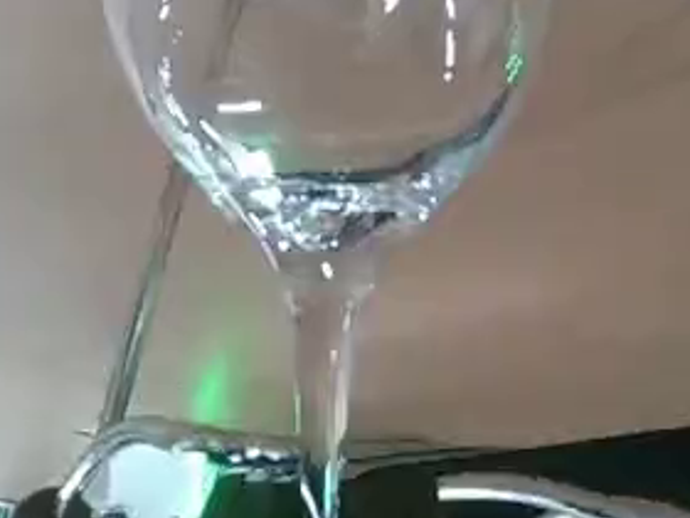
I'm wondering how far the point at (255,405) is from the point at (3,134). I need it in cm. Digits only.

50.1

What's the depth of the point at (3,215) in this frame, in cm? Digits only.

64.6

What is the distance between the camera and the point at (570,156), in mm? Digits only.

503

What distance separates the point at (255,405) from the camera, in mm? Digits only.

988

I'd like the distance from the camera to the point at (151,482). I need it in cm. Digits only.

106.2

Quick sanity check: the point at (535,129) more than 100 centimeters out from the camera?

No

